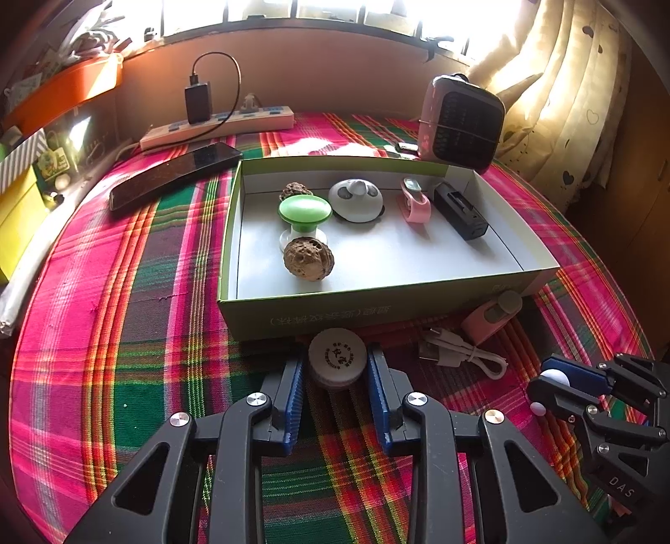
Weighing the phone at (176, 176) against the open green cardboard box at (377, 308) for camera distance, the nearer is the open green cardboard box.
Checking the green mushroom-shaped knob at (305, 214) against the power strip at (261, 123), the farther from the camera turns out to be the power strip.
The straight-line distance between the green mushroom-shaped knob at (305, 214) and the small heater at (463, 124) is 262 millimeters.
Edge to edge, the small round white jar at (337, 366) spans 26 millimeters.
